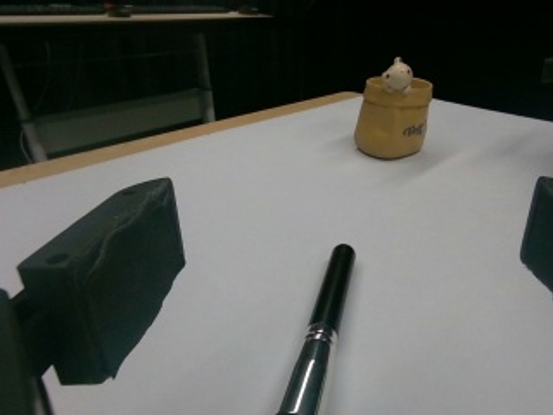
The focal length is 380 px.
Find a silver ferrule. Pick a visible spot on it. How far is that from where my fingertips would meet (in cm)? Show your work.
Where the fingertips would meet: pixel (358, 214), depth ≈ 11.2 cm
Silver ferrule: pixel (305, 396), depth ≈ 15.5 cm
Ahead = object depth − fingertip depth = 15.5 − 11.2 = 4.3 cm
Right of the fingertips ≈ -1.8 cm
Down from the fingertips ≈ 7.6 cm
Total distance = √(ahead² + right² + down²) = √(4.3² + (-1.8)² + 7.6²) = 8.9 cm
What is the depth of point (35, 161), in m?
1.41
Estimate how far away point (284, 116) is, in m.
0.58
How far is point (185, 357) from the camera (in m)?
0.19
